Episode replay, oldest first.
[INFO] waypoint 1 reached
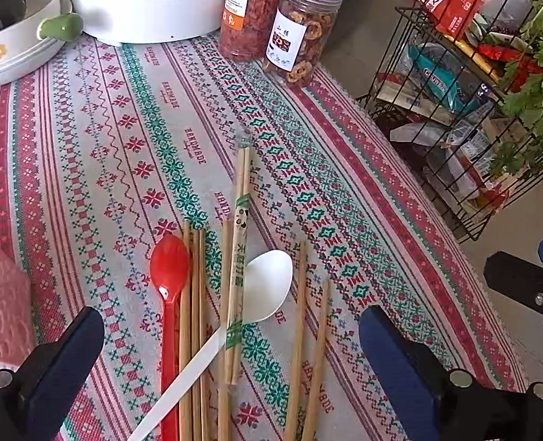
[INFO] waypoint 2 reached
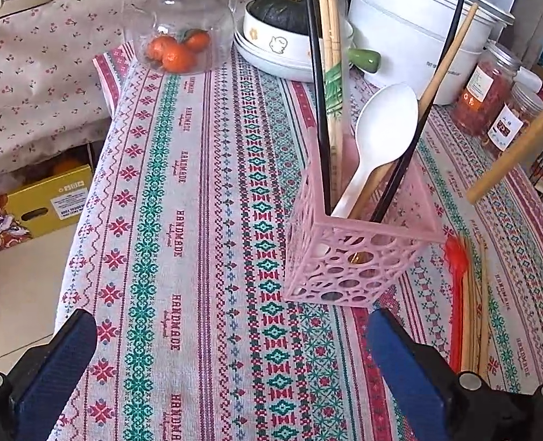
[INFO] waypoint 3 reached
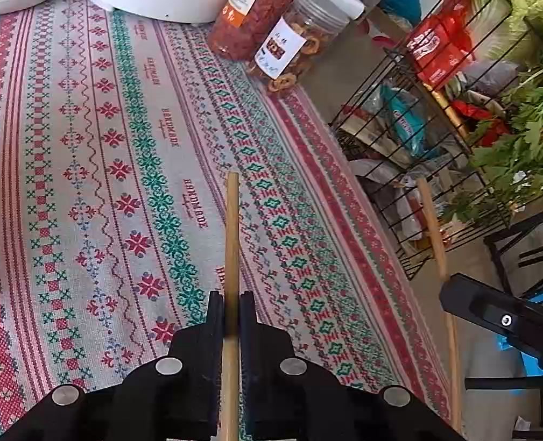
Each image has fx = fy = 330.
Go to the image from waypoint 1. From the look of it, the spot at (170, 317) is 20 cm from the camera.
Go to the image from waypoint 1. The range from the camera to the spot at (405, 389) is 8 cm.
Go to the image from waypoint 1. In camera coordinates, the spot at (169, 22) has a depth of 30 cm.
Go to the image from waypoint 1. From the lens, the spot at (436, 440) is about 6 cm away.
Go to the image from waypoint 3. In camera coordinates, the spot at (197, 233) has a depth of 22 cm.
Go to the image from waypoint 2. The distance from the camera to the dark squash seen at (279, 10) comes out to 35 cm.
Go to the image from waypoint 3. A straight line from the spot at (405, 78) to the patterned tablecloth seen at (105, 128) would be 39 cm long.
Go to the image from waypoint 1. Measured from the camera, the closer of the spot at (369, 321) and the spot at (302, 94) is the spot at (369, 321).
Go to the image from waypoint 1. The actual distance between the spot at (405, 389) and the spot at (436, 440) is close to 2 cm.
